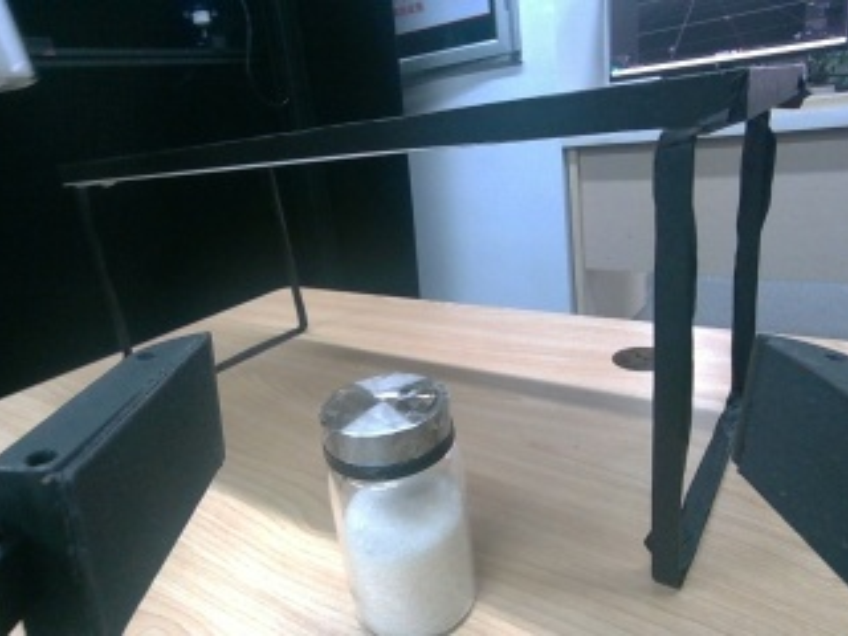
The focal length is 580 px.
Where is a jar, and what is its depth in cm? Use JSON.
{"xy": [396, 480], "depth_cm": 28.5}
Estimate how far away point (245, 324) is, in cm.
94.1
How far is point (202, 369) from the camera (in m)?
0.106
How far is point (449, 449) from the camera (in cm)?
30.1
